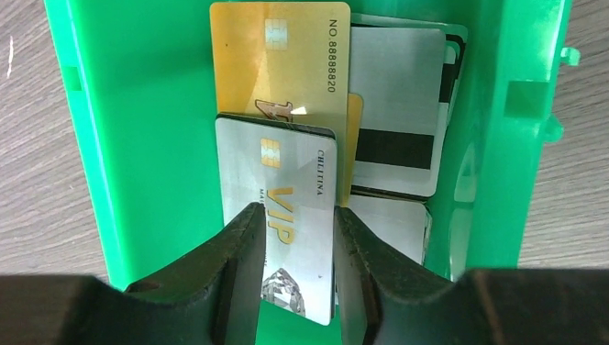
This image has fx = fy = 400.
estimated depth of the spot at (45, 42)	0.208 metres
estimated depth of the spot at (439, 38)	0.118 metres
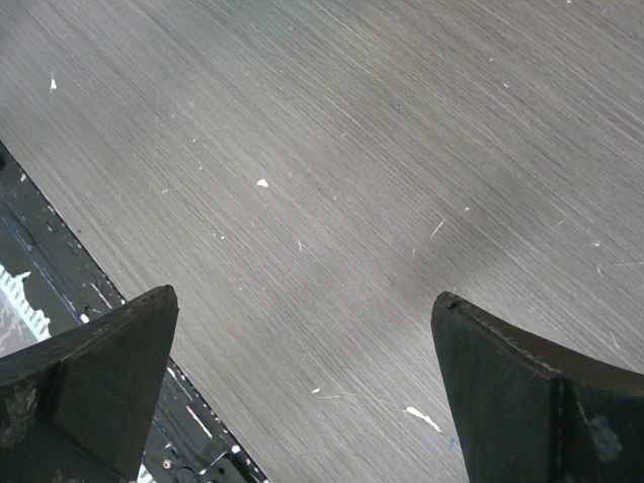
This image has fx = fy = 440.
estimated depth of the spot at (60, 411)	0.080 metres
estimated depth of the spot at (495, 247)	0.322 metres
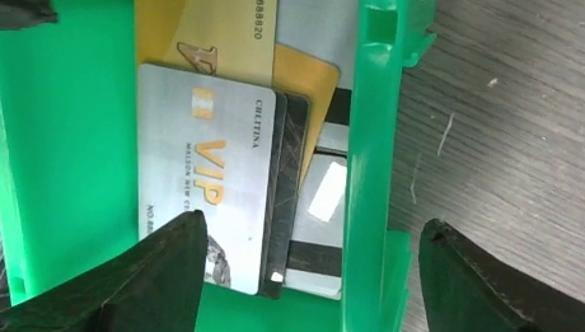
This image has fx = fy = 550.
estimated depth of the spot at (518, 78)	0.185 metres
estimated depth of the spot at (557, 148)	0.188 metres
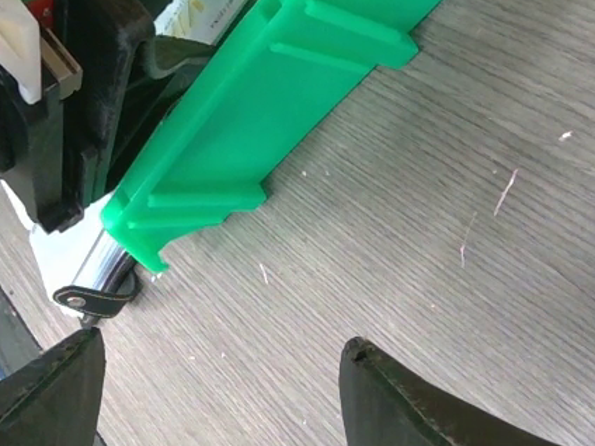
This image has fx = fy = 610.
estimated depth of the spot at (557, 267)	0.206 metres
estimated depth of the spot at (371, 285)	0.249 metres
